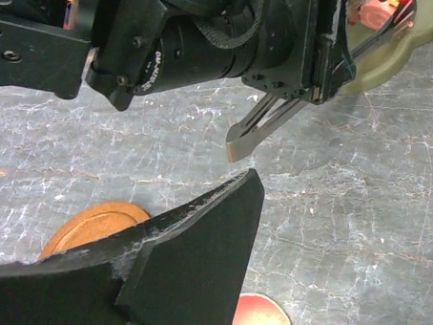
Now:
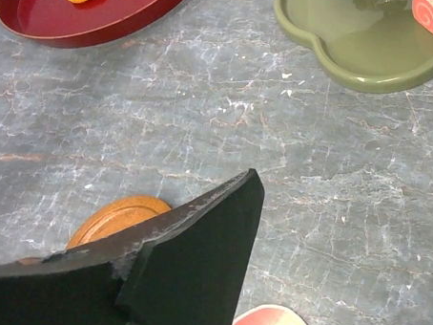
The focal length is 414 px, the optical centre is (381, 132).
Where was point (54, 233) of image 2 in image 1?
[26, 244]
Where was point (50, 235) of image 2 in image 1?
[21, 246]
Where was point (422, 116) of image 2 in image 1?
[380, 113]
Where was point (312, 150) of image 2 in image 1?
[279, 150]
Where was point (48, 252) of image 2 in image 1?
[20, 263]
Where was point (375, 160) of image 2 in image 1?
[338, 155]
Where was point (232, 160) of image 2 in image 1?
[202, 163]
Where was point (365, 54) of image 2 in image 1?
hidden
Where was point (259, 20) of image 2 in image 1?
hidden
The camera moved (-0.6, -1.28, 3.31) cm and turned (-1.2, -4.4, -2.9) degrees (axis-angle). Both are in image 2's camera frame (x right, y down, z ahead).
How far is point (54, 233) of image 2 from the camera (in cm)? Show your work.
Same point in image 1: (26, 244)
Lens distortion: too large to triangulate
Depth by eye ≈ 38.8 cm
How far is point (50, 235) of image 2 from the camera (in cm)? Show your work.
Same point in image 1: (21, 246)
Lens distortion: too large to triangulate
Depth by eye ≈ 38.7 cm
